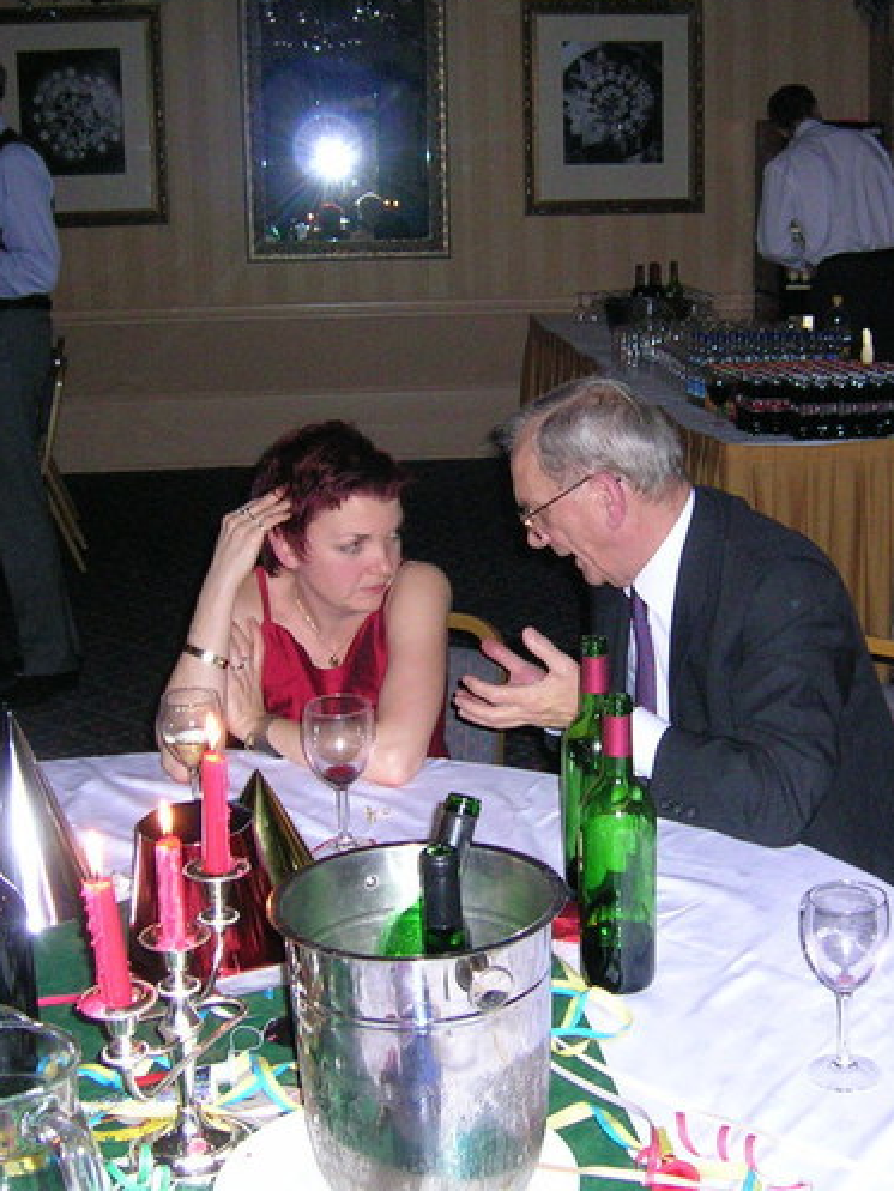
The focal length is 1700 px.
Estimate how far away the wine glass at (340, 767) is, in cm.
196.8
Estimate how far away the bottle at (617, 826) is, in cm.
164.3
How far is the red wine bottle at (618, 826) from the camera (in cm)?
164.3
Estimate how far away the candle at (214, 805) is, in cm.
141.7
